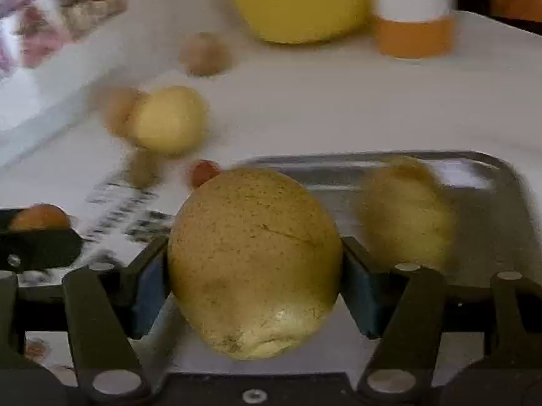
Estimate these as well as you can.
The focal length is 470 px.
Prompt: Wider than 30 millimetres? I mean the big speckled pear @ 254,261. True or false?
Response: true

